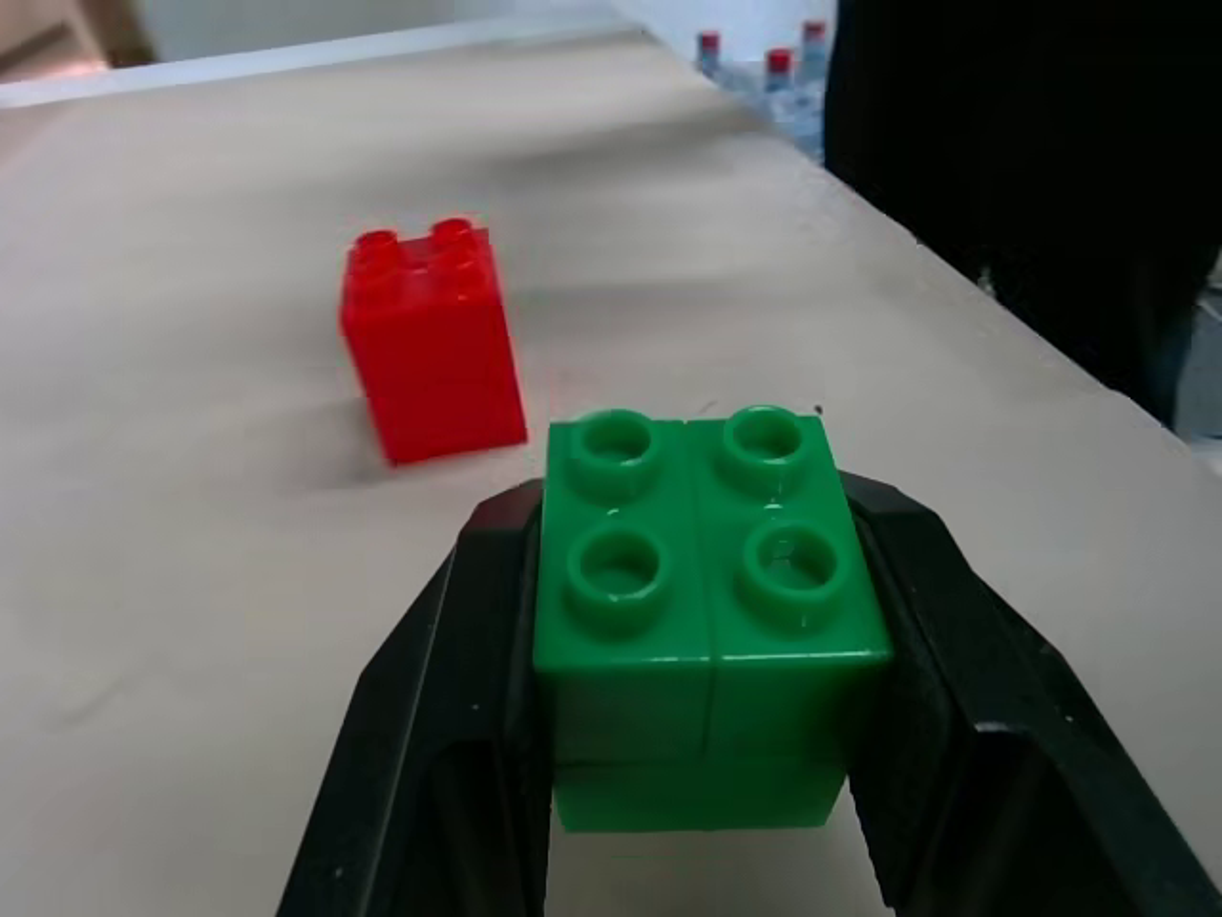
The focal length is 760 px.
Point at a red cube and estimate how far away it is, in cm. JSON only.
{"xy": [422, 314], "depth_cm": 14.0}
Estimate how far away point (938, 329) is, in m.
0.19
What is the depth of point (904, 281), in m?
0.21
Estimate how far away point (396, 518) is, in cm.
14.8
